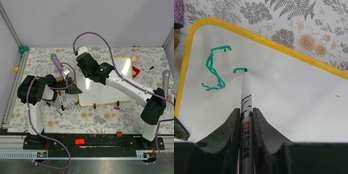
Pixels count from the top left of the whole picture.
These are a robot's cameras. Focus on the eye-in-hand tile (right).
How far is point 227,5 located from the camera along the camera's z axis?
0.379 metres

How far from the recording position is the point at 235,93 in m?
0.212

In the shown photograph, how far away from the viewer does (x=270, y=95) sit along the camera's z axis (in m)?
0.210

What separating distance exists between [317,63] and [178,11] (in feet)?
0.938

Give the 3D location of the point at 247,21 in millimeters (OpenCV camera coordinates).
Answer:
(-32, -148, 390)

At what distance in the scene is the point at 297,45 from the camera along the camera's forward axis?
0.421 metres

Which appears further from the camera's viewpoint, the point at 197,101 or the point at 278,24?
the point at 278,24

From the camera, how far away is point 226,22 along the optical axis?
16.6cm

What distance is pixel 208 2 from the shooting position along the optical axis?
368 millimetres

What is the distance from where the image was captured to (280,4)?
417 mm

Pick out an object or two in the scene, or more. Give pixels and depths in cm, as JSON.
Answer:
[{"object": "white marker", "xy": [244, 93], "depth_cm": 14.9}, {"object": "whiteboard", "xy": [316, 105], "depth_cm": 21.4}]

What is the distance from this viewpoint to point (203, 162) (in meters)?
0.040

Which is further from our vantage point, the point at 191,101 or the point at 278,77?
the point at 191,101

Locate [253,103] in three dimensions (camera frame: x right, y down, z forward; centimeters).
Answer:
(-1.0, 2.1, 21.9)

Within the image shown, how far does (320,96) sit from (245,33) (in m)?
0.112

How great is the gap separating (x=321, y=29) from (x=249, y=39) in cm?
32.8

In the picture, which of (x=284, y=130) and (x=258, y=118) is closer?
(x=258, y=118)

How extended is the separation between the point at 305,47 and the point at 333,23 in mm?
105
